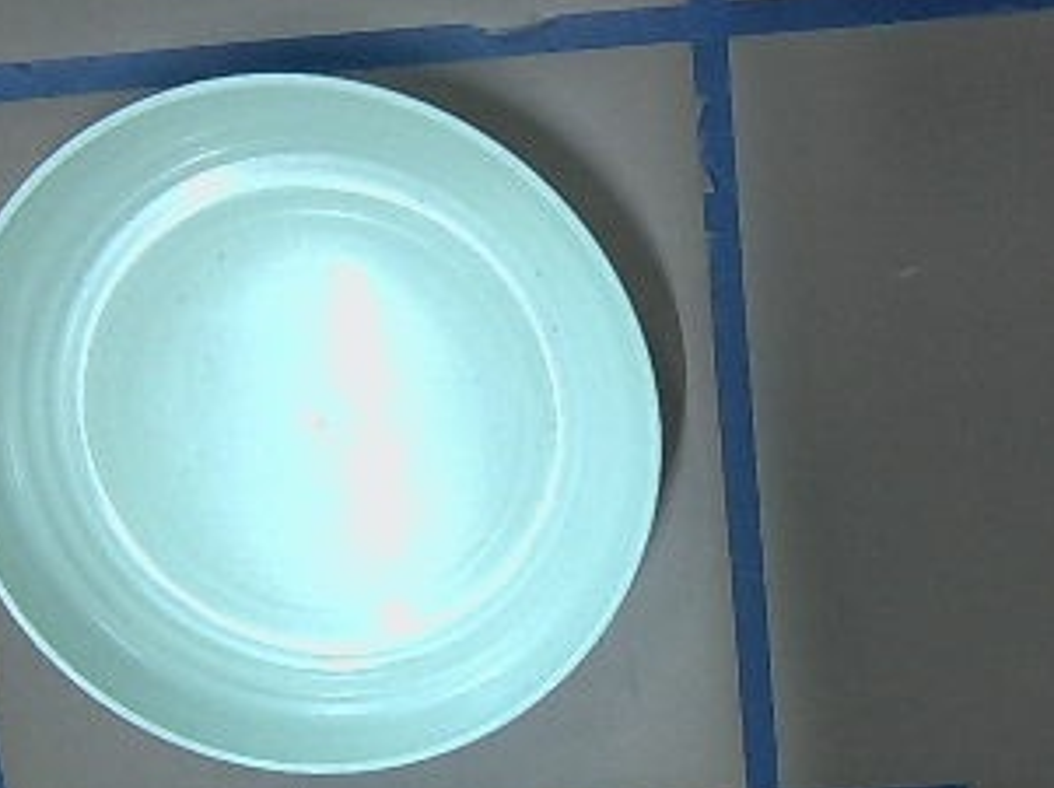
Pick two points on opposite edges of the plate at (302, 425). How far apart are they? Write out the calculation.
True size ~ 19.8 cm
Edges: (301, 78), (301, 768)
Apparent size = 768 - 78 = 690 px
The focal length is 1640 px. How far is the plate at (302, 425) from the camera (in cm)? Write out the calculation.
Depth = focal length * true size / apparent size = 1640 * 19.8 / 690 = 47.1 cm
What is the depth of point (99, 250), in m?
0.450
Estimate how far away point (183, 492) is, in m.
0.473
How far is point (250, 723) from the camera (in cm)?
48.0
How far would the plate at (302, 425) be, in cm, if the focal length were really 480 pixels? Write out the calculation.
Depth = focal length * true size / apparent size = 480 * 19.8 / 690 = 13.8 cm
